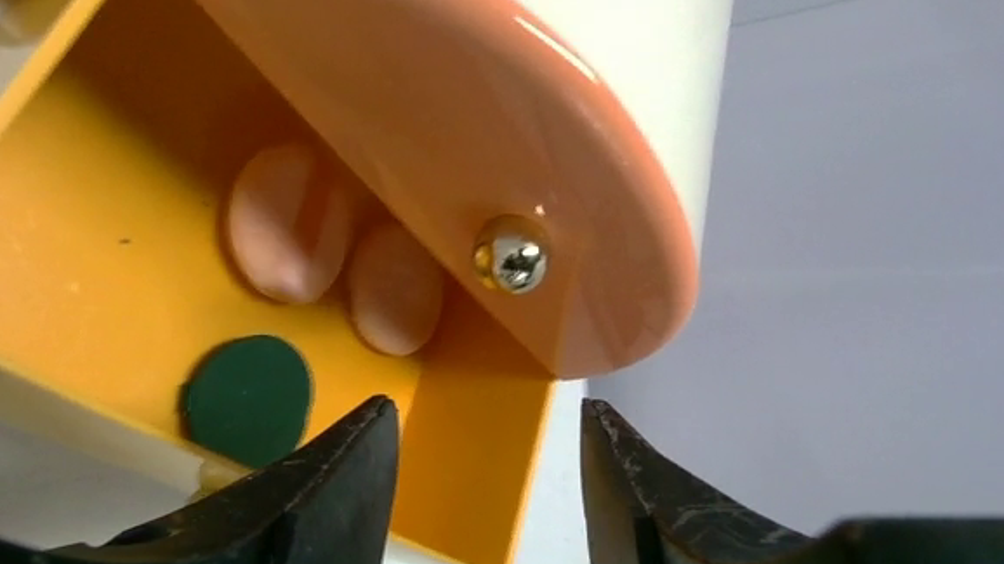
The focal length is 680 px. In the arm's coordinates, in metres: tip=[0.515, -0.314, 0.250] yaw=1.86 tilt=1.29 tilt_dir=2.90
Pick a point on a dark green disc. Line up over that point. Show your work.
Dark green disc: at (249, 400)
Going straight down, the gripper lands at: (139, 408)
Gap right in the picture ≈ 0.033 m
Gap up in the picture ≈ 0.003 m
Picture right, in the arm's axes = (cos(yaw), sin(yaw)) = (cos(1.86), sin(1.86)) = (-0.285, 0.958)
Picture up, in the arm's axes = (-sin(yaw), cos(yaw)) = (-0.958, -0.285)
Move = gap right · picture right + gap up · picture up = 0.033 · (-0.285, 0.958) + 0.003 · (-0.958, -0.285) = (-0.012, 0.031) m
New position = tip + move = (0.515, -0.314) + (-0.012, 0.031) = (0.503, -0.283) m
Distance to move = √((-0.012)² + 0.031²) = 0.033 m
Lined up already (within 0.02 m)? 0.033 ≥ 0.02, so no
